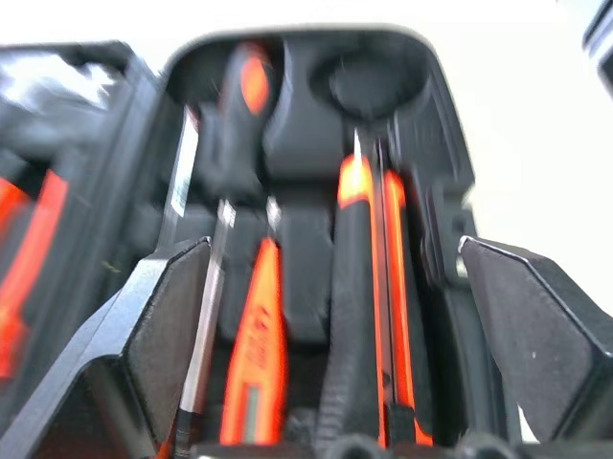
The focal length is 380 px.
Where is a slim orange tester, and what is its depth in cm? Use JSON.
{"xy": [254, 353], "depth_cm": 12.9}
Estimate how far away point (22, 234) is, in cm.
15.8
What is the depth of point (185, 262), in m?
0.082
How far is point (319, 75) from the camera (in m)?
0.198
